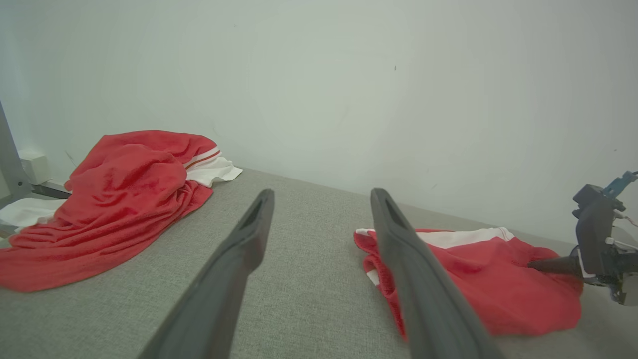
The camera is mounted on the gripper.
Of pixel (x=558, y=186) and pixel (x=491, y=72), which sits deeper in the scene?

pixel (x=558, y=186)

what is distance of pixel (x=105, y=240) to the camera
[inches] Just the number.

9.2

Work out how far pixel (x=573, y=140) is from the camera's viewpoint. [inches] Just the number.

21.0

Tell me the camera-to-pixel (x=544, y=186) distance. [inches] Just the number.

23.0

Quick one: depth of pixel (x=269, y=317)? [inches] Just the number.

8.6

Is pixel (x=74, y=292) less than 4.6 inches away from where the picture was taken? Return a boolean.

False

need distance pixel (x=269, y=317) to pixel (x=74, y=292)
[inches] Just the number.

7.0

